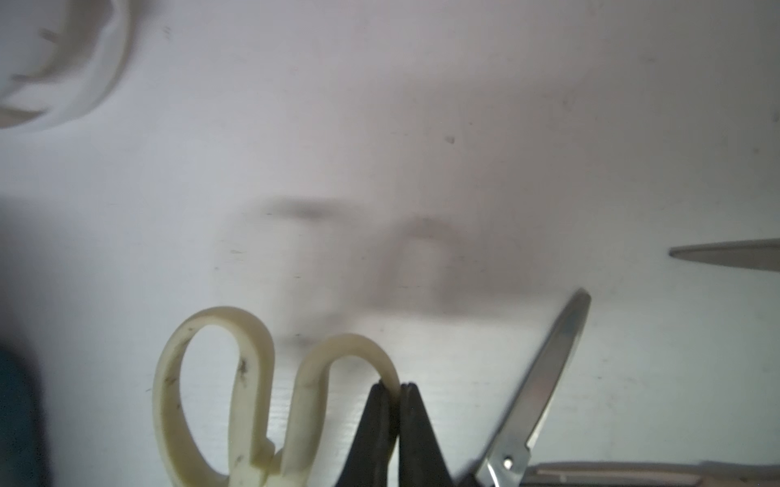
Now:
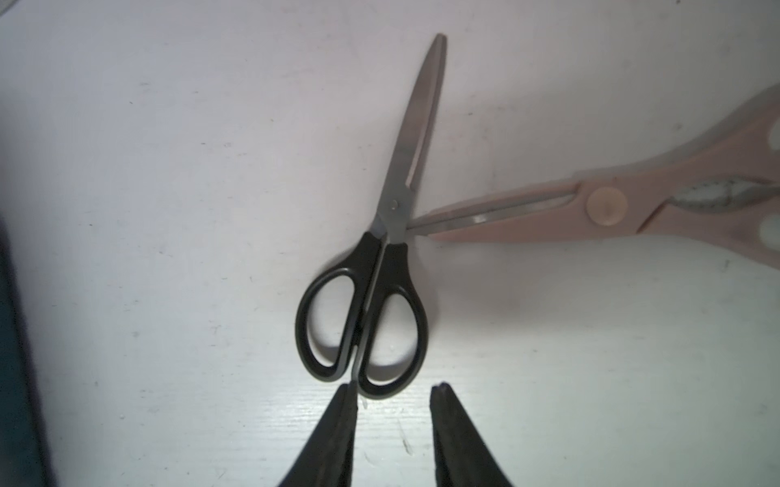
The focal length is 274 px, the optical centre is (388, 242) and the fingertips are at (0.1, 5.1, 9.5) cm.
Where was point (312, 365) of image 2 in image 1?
out of view
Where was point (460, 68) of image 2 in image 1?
[598, 329]
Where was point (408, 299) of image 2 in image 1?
out of view
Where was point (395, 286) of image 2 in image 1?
out of view
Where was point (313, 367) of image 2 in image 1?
out of view
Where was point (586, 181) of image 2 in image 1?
[708, 477]
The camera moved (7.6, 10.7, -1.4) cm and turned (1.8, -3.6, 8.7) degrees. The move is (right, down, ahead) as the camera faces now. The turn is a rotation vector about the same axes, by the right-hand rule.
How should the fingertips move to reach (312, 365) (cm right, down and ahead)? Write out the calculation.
Match in image 1: out of view, so can't triangulate
Depth by eye ≈ 13.9 cm
Right of the camera ≈ -3.9 cm
Down from the camera ≈ 5.9 cm
Offset = (right, down, depth) − fingertips = (-3.9, 5.9, 13.9) − (0.1, 5.1, 9.5) = (-4.0, 0.8, 4.4) cm
Between the fingers? no
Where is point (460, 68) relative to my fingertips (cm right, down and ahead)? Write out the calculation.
Match in image 1: (598, 329)
Lens distortion: small
Without the rotation = (598, 329) rotated by (-1.8, 3.6, -8.7) degrees = (641, 307)
Parallax in y = 307 − 68 = 239 px
Pixels from centre = 307 − 242 = 65 px
Depth = (focal length × move down − pixels from centre × move ahead) ÷ parallax = (274 × 10.7 − 65 × (-1.4)) ÷ 239 = (2931.8 − (-91)) ÷ 239 = 3022.8 ÷ 239 = 12.6 cm
Right of the camera ≈ 3.3 cm
Down from the camera ≈ -7.5 cm
Offset = (right, down, depth) − fingertips = (3.3, -7.5, 12.6) − (0.1, 5.1, 9.5) = (3.2, -12.6, 3.1) cm
Between the fingers? no
